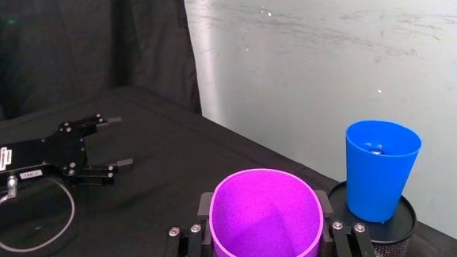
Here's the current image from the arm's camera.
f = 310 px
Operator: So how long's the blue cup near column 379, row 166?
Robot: ~9.7 cm
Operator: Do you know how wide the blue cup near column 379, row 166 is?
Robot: ~5.3 cm
